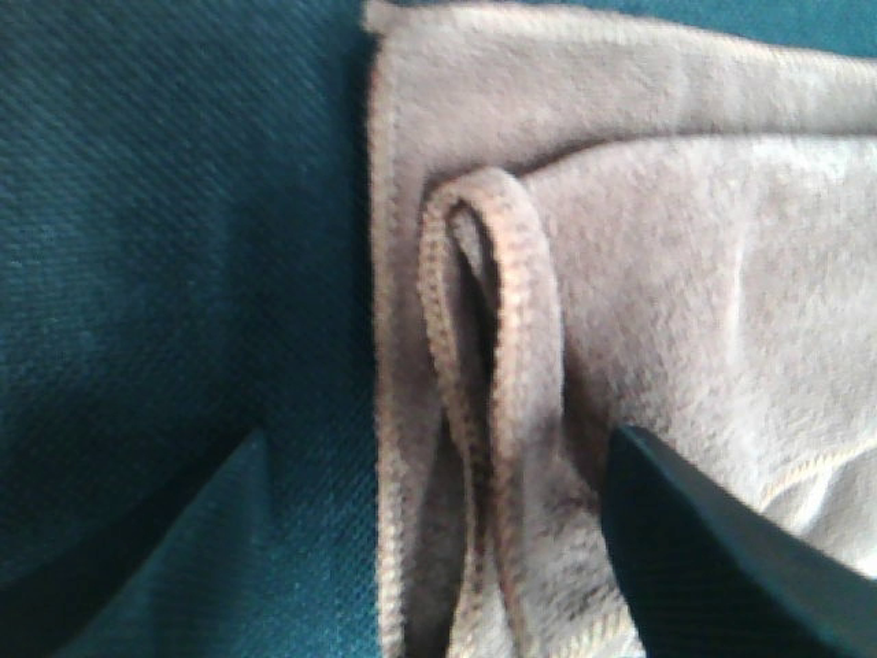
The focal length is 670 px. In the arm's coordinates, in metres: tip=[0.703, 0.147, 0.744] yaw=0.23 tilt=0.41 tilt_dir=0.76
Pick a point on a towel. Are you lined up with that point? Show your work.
Towel: at (625, 226)
Where the gripper would land: (422, 463)
Offset right in the picture ~ 0.041 m
Offset up in the picture ~ 0.045 m
Picture right, in the arm's axes = (cos(yaw), sin(yaw)) = (cos(0.23), sin(0.23)) = (0.974, 0.228)
Picture up, in the arm's axes = (-sin(yaw), cos(yaw)) = (-0.228, 0.974)
Move = offset right * picture right + offset up * picture up = 0.041 * (0.974, 0.228) + 0.045 * (-0.228, 0.974) = (0.030, 0.053) m
New position = tip + move = (0.703, 0.147) + (0.030, 0.053) = (0.733, 0.200) m
Length of the move = sqrt(0.030**2 + 0.053**2) = 0.061 m
Lined up (within 0.02 m)? 0.061 >= 0.02, so no
